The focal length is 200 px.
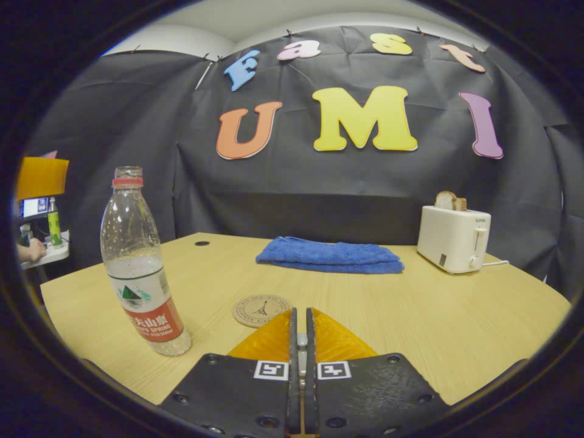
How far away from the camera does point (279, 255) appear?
476 millimetres

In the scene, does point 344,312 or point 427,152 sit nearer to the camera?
point 344,312

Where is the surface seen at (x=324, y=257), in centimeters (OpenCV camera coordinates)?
(7.7, 10.2, 45.1)

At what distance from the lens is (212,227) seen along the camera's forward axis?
788 millimetres

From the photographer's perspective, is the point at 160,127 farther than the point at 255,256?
Yes

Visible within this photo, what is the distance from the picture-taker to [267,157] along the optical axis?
0.68m

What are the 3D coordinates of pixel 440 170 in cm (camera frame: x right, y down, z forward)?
(45.2, -17.4, 46.0)

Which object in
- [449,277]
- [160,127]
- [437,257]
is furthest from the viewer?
[160,127]

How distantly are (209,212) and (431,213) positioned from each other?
80.5cm

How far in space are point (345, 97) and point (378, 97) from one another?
0.397ft

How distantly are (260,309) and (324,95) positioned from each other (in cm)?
77.9

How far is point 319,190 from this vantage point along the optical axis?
61.3 centimetres

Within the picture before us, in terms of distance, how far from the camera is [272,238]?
69.8 centimetres

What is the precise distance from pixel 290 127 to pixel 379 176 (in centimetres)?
37.4

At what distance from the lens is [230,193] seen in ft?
2.36

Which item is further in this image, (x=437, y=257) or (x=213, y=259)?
(x=213, y=259)

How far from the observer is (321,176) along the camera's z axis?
0.61 m

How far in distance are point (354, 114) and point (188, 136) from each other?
76.0cm

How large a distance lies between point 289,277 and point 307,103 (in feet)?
2.25

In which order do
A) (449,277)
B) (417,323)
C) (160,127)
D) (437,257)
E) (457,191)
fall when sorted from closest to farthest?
(417,323) → (449,277) → (437,257) → (457,191) → (160,127)

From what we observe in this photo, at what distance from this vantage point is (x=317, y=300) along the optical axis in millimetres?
296

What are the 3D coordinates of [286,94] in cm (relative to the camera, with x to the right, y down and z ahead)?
(-3.1, -59.0, 66.6)

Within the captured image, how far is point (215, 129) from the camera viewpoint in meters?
0.77
